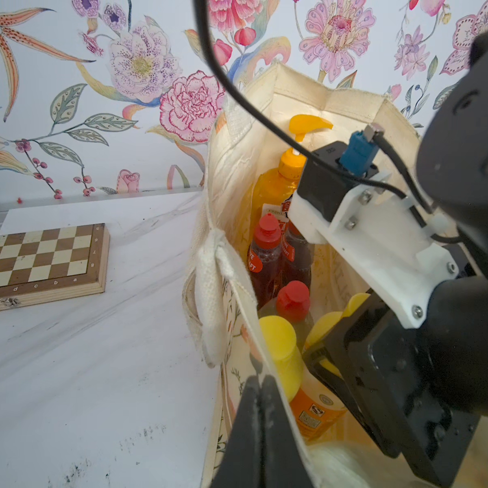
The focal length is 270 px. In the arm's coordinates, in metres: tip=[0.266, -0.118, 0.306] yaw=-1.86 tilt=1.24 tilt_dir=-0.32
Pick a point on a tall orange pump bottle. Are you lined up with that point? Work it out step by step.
Tall orange pump bottle: at (281, 186)
Where the gripper would land if it went straight down: (232, 481)
Gap right in the picture ≈ 0.034 m
Gap up in the picture ≈ 0.249 m
Picture right, in the arm's axes = (cos(yaw), sin(yaw)) = (cos(-1.86), sin(-1.86)) = (-0.285, -0.958)
Picture up, in the arm's axes = (-sin(yaw), cos(yaw)) = (0.958, -0.285)
Move = gap right × picture right + gap up × picture up = 0.034 × (-0.285, -0.958) + 0.249 × (0.958, -0.285) = (0.229, -0.104) m
Target = tip + move = (0.266, -0.118) + (0.229, -0.104) = (0.495, -0.222) m
Length of the move = √(0.229² + (-0.104)²) = 0.252 m
Lined up (within 0.02 m)? 0.252 ≥ 0.02, so no
